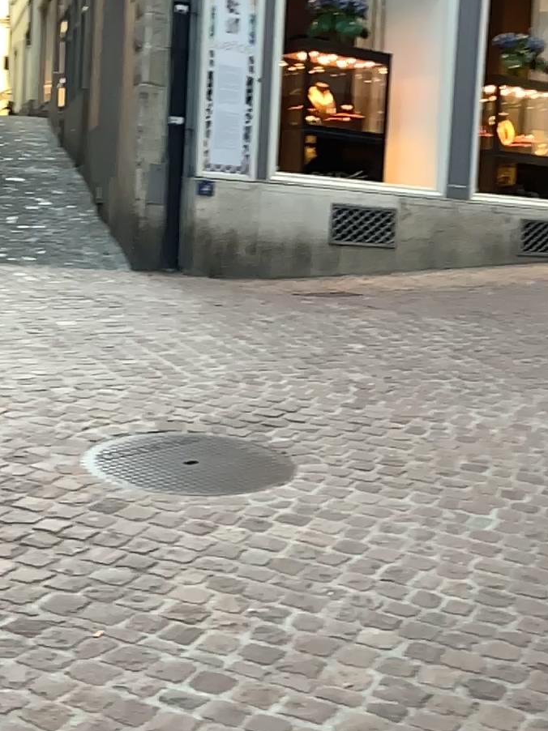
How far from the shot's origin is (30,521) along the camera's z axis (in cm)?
376

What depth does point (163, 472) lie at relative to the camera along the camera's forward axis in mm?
4283

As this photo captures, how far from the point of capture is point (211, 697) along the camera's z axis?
9.21ft

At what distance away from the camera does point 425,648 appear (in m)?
3.12

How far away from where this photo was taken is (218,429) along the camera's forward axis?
15.8 feet

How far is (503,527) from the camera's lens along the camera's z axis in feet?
13.2

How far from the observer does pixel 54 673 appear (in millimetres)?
2867
